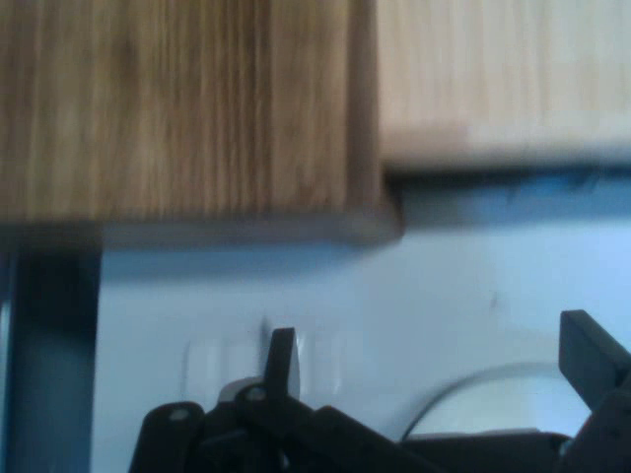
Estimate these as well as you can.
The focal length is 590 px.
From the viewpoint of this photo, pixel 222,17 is 27.0cm away.
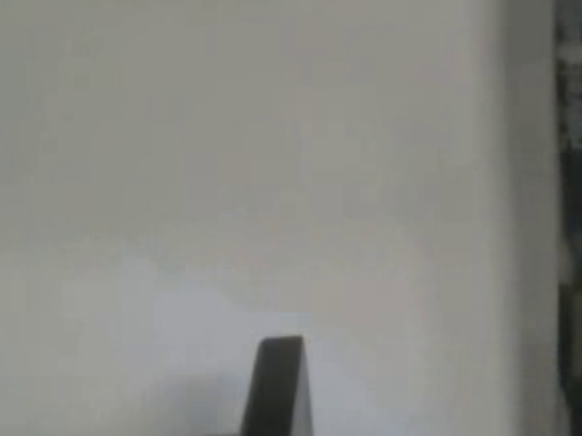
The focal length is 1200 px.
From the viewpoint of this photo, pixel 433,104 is 22.4cm away.
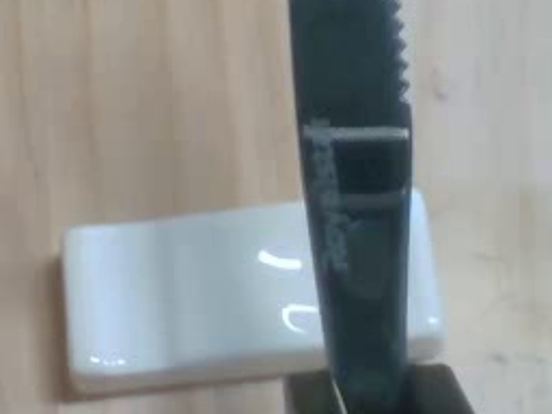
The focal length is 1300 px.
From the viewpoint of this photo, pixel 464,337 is 26.8cm away.
